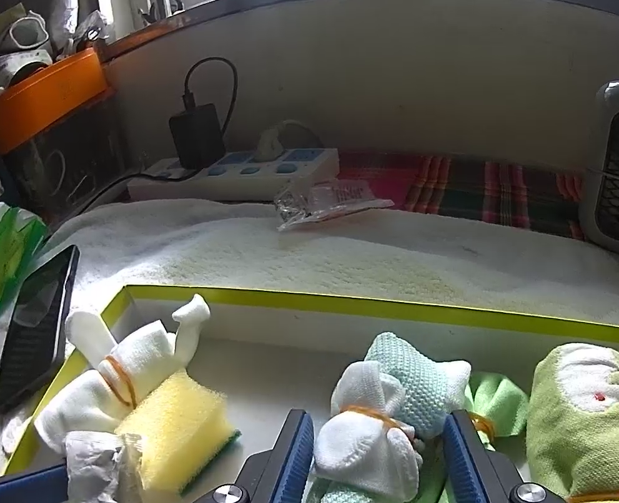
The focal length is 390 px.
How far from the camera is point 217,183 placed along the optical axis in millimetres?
372

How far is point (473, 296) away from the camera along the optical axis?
194mm

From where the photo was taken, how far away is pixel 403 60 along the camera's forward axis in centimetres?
36.5

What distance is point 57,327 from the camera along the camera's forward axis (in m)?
0.23

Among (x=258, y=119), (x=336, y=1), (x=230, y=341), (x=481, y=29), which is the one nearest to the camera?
(x=230, y=341)

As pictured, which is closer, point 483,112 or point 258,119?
point 483,112

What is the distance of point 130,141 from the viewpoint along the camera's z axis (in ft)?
1.90

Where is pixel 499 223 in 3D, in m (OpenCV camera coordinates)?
(0.147, -0.027, 0.277)

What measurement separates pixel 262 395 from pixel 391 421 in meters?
0.08

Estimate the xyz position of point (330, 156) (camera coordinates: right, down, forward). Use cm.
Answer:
(1.8, -9.4, 37.2)

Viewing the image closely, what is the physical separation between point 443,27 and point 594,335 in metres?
0.34

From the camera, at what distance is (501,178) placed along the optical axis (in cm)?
34.2

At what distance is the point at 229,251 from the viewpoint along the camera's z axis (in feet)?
0.89

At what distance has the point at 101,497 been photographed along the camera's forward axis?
0.356 feet

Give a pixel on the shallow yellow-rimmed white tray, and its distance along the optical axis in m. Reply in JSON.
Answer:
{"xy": [377, 304], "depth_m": 0.159}

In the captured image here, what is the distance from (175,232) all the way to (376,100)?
0.25 metres

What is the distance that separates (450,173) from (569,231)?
136 millimetres
